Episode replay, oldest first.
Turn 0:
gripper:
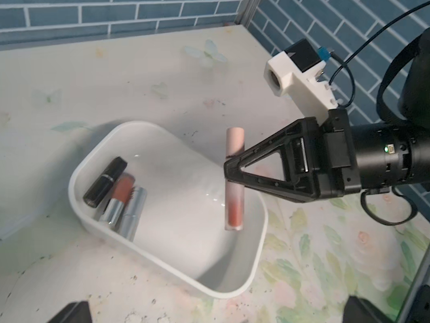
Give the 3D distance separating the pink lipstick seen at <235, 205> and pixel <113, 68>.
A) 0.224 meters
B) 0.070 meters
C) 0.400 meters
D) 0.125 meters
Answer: C) 0.400 meters
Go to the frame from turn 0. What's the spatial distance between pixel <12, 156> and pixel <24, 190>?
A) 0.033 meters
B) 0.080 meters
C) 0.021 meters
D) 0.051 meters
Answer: D) 0.051 meters
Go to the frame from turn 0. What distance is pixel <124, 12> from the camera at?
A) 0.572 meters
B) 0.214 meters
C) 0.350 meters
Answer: A) 0.572 meters
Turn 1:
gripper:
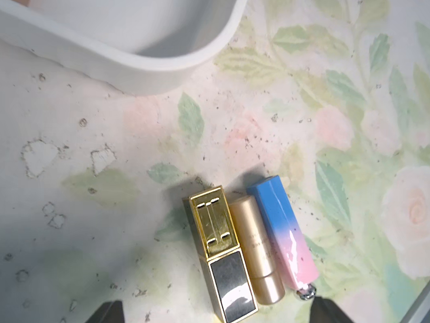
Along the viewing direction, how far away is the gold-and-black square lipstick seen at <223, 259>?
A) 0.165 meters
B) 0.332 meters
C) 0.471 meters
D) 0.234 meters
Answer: A) 0.165 meters
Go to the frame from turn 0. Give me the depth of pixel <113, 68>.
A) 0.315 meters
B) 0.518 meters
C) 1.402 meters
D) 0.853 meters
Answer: B) 0.518 meters
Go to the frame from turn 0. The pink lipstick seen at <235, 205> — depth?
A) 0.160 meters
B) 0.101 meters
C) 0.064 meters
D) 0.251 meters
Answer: D) 0.251 meters
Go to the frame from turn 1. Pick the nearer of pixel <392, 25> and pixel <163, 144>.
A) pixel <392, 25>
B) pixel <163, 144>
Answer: B) pixel <163, 144>
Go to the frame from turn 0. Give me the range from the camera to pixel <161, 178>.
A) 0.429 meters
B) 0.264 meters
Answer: A) 0.429 meters
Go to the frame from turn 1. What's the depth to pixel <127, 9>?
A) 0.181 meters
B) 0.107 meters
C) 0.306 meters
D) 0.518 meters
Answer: A) 0.181 meters
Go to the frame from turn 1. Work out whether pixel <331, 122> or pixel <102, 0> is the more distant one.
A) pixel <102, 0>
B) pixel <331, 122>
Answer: B) pixel <331, 122>
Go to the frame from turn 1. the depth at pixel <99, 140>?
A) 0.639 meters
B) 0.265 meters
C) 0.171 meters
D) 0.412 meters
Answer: C) 0.171 meters
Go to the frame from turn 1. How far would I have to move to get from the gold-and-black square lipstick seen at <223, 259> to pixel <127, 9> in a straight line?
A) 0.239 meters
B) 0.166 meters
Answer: B) 0.166 meters
